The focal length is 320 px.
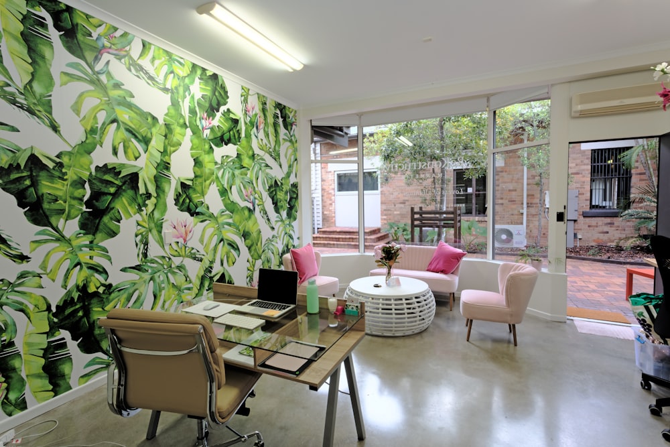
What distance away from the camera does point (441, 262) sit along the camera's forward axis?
184 inches

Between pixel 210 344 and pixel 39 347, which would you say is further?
pixel 39 347

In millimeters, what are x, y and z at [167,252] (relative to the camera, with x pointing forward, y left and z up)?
(3195, 1653, -284)

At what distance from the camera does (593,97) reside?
3639mm

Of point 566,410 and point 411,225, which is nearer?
point 566,410

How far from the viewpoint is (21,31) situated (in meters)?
2.21

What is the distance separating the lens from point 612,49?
11.3 feet

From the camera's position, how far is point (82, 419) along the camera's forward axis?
7.54ft

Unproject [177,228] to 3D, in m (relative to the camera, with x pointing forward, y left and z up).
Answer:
(3.31, 1.60, -0.05)

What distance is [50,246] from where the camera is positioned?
7.74 ft

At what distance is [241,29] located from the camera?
114 inches

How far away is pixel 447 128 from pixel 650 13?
8.26 ft

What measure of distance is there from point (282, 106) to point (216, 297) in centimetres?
345

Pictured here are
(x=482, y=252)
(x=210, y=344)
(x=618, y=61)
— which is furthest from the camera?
(x=482, y=252)

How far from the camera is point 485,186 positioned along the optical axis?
4.89 meters

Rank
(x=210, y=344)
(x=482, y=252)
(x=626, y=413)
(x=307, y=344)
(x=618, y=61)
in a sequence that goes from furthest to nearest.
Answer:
1. (x=482, y=252)
2. (x=618, y=61)
3. (x=626, y=413)
4. (x=307, y=344)
5. (x=210, y=344)

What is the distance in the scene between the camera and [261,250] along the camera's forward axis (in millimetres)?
4578

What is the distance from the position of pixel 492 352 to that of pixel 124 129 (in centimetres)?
400

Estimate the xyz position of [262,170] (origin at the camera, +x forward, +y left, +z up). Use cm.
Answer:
(458, 103, 75)

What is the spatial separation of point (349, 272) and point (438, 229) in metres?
1.65

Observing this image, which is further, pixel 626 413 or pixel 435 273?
pixel 435 273

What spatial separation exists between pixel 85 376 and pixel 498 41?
4.77m

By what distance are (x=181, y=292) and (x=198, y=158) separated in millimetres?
1437
